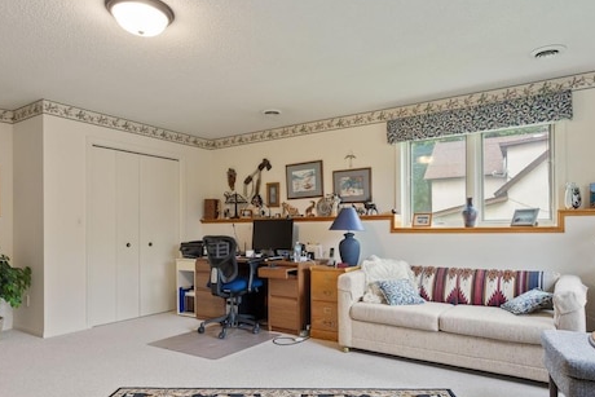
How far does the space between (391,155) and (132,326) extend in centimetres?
347

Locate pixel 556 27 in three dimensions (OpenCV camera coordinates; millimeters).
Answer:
(1719, -1128, 2640)

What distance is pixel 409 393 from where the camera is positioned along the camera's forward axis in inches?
104

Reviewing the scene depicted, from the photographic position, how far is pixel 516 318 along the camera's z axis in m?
2.89

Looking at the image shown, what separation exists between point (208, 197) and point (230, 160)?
2.21 ft

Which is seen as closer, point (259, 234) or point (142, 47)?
point (142, 47)

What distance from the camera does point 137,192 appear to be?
5.16 meters

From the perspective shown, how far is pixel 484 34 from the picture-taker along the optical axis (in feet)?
8.98

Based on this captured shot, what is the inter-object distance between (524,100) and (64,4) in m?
3.64

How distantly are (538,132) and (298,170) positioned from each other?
266cm

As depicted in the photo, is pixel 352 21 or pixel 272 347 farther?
pixel 272 347

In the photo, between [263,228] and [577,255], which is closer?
[577,255]

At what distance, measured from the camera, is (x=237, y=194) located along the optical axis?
5729mm

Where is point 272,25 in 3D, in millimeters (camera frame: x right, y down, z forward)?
(-159, -1117, 2652)

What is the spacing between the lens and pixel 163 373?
3.12 metres

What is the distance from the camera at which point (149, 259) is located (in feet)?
17.3

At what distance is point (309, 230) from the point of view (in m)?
4.92

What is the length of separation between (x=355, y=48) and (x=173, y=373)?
281 centimetres

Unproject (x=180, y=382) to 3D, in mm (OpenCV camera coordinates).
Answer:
(-847, 1338, 2931)

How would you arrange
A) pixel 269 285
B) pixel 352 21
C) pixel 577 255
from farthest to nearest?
pixel 269 285, pixel 577 255, pixel 352 21

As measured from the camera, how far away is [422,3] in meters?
2.37

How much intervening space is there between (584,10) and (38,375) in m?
4.51

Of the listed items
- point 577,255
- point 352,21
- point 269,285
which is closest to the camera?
point 352,21
